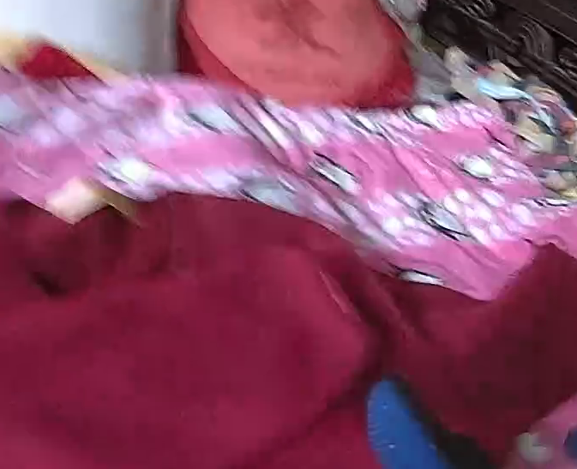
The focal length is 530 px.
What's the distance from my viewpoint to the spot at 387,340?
28.1 cm from the camera.

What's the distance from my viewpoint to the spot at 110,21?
64.1 cm from the camera.

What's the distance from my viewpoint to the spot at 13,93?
39.3 cm from the camera.

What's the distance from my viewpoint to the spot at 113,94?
47.0 cm from the camera.

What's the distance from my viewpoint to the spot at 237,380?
24.2 cm from the camera.

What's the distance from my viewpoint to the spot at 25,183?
33.1 cm from the camera.

